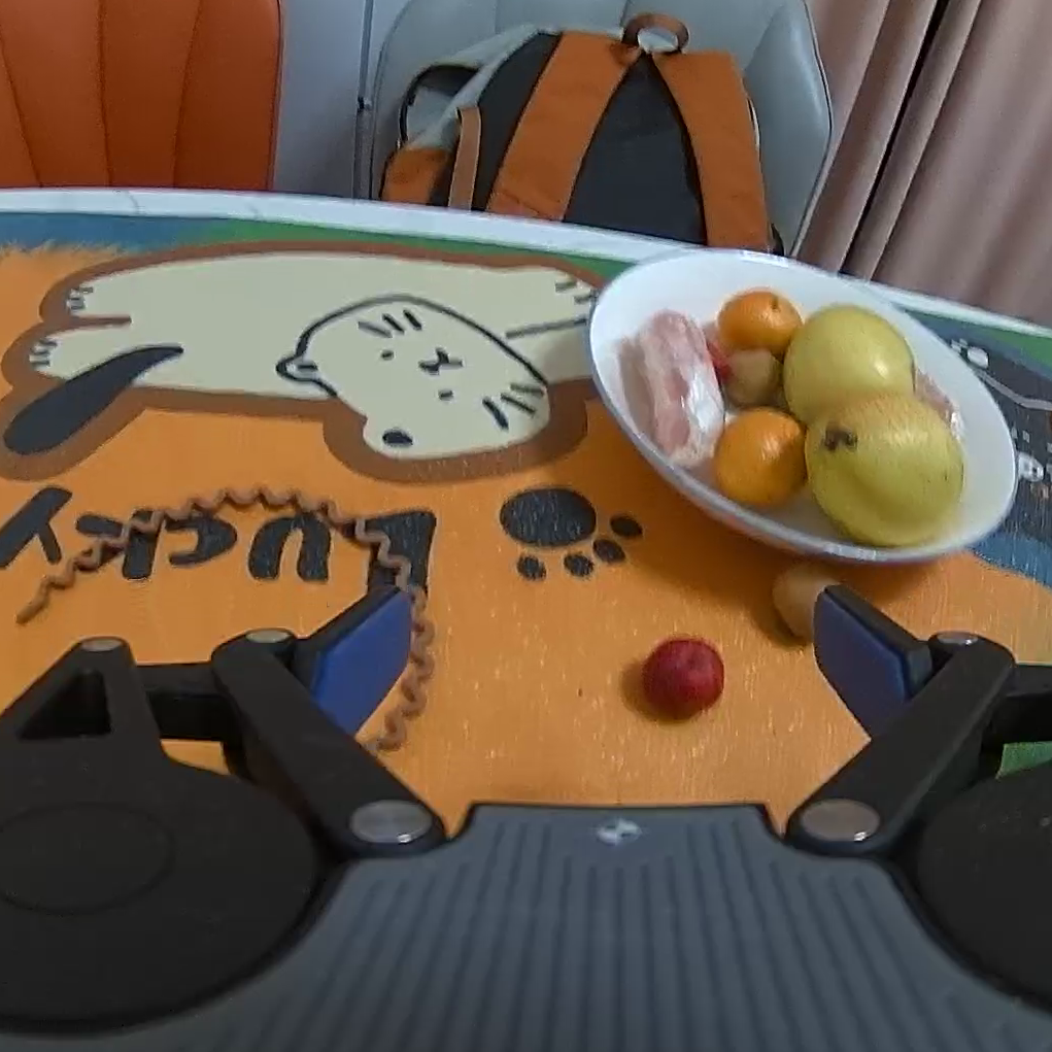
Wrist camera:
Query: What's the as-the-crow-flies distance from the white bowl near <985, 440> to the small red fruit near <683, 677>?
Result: 20.5 centimeters
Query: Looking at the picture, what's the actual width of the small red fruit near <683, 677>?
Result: 2.7 centimeters
